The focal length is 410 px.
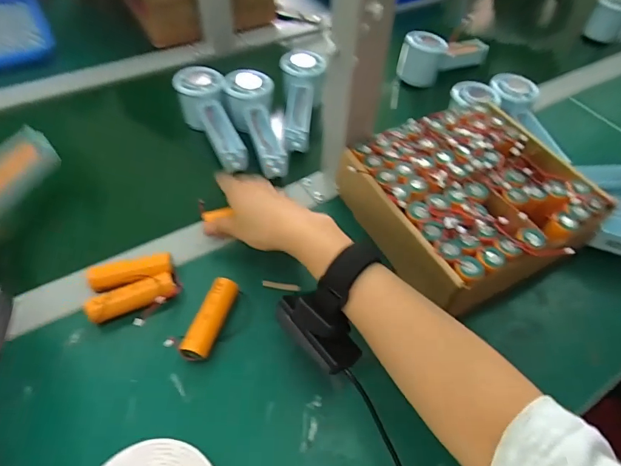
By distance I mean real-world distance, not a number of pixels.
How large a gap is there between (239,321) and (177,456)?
117 millimetres

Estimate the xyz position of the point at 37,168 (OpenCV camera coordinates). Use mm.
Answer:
(-274, -65, 422)

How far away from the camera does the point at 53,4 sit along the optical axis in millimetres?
709

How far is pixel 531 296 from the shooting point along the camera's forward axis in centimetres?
40.6

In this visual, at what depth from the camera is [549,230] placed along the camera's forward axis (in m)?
0.369

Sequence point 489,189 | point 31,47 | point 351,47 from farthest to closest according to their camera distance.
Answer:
point 31,47 > point 489,189 > point 351,47

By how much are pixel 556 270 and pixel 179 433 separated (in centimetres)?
38.5

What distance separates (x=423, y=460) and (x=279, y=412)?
114mm

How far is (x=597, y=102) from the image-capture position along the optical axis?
28.54 inches

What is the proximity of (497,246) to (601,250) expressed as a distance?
0.562 ft

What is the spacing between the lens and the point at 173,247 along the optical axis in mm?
414

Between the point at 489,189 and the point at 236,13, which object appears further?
the point at 236,13

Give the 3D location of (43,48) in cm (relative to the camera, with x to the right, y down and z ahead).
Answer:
(-39.7, -27.5, 62.7)

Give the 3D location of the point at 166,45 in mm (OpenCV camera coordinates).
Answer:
(-220, -287, 637)

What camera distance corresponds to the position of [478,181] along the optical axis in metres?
0.392

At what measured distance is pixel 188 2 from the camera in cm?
61.9

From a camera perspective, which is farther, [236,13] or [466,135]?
[236,13]

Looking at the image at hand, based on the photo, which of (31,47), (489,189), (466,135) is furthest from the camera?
(31,47)

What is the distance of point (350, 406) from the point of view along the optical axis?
33.1cm

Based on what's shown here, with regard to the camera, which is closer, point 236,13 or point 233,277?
point 233,277

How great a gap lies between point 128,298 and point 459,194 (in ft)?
1.014

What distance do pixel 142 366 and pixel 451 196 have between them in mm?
309

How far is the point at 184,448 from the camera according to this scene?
0.293 metres
